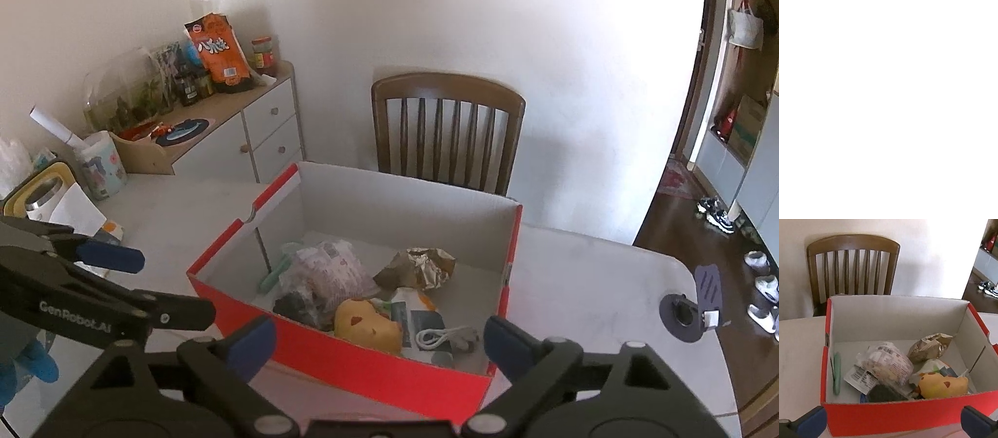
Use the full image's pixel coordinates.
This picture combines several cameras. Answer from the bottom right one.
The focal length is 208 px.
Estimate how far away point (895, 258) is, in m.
0.96
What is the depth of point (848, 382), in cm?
35.2
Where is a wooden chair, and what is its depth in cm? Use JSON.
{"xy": [853, 242], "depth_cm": 90.9}
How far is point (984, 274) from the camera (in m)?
2.66
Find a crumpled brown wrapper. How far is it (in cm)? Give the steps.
Location: (931, 346)
Endpoints: (926, 336), (934, 359)
Span in pixels = sqrt((934 - 926)^2 + (359 - 336)^2) = 24 px
Real span ≈ 4.5 cm
Distance from the camera = focal length * real span / span in pixels = 208 * 4.5 / 24 = 39.0 cm
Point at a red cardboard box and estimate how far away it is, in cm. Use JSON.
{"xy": [918, 414], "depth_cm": 27.6}
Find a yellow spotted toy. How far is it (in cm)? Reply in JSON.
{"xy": [940, 385], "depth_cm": 29.3}
